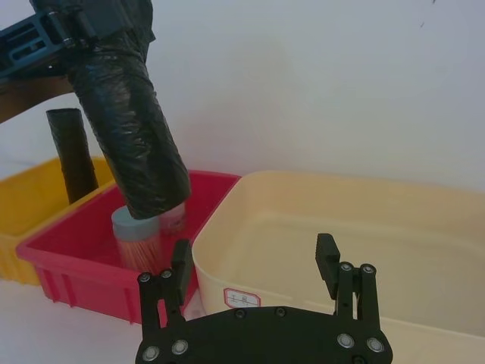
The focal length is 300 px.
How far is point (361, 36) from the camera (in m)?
0.38
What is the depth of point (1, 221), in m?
0.44
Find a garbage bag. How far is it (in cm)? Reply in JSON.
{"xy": [108, 76], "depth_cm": 14.7}
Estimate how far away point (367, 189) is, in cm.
42.1
